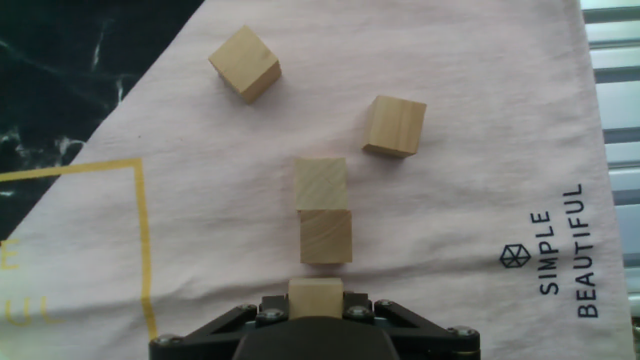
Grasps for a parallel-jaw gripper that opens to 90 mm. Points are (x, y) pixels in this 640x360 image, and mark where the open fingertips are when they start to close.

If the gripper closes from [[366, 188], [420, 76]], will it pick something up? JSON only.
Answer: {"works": true}

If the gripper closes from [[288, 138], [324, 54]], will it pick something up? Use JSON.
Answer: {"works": false, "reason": "misses"}

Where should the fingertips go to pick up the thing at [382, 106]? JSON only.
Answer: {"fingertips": [[350, 122], [431, 139]]}

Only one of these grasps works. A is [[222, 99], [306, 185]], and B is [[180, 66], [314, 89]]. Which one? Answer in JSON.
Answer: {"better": "B", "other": "finger_hits_object"}

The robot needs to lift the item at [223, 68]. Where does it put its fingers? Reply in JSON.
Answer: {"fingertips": [[218, 99], [280, 42]]}

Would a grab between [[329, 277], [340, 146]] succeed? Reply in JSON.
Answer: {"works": true}

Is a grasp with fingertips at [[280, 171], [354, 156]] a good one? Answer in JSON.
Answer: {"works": true}

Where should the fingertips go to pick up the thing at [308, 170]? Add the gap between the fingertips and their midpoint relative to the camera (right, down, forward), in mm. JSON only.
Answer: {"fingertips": [[279, 212], [366, 208]], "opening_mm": 53, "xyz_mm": [0, 21, 277]}

